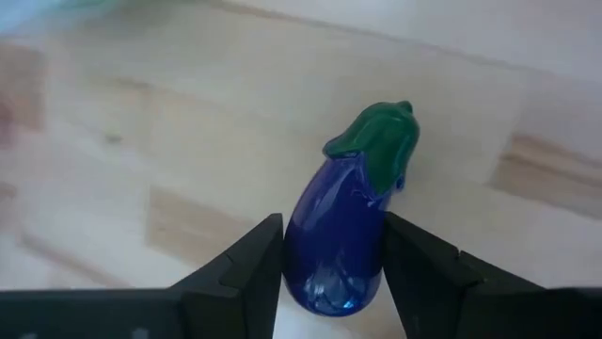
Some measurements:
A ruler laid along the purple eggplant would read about 66 mm.
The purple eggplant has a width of 25 mm.
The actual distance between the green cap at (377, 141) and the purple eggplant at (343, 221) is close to 25 mm.
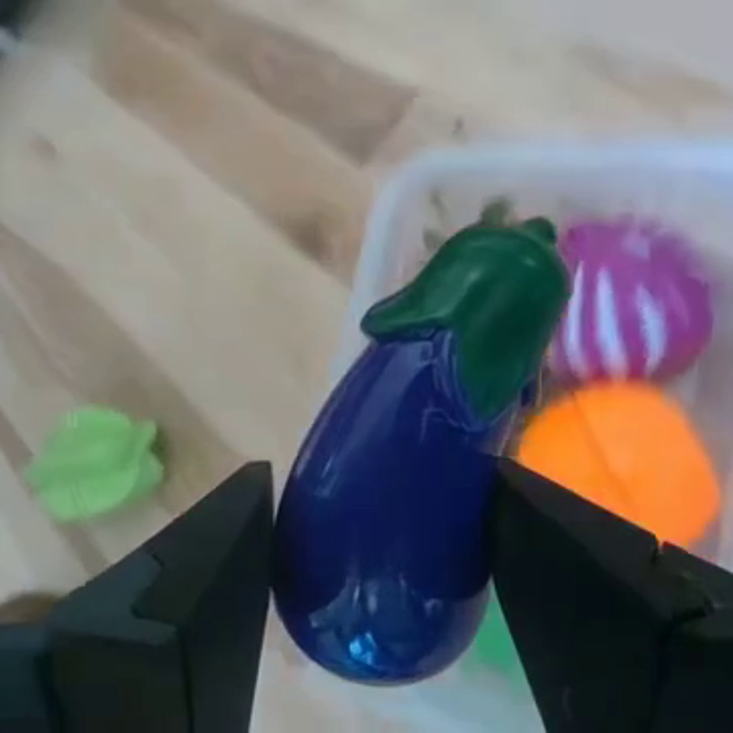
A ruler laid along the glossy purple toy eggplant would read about 66 mm.
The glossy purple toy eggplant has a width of 26 mm.
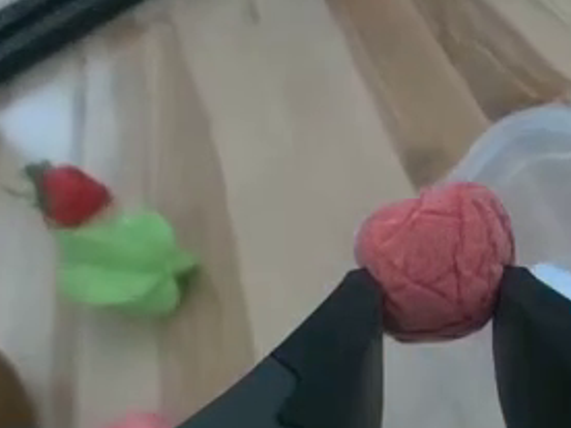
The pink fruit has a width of 22 mm.
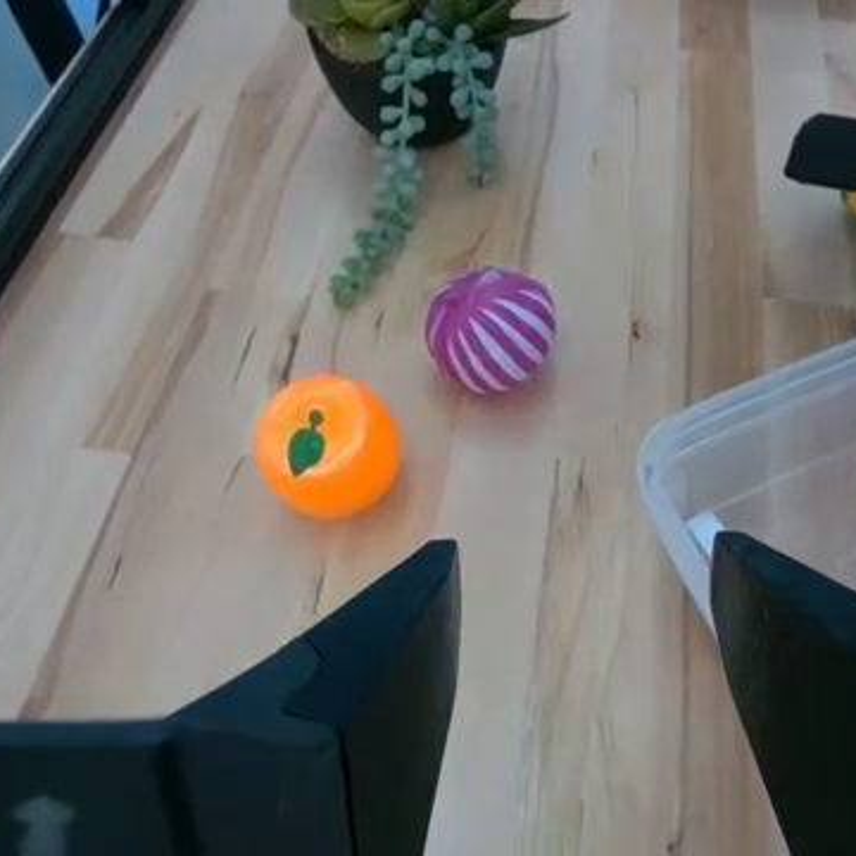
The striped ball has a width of 53 mm.
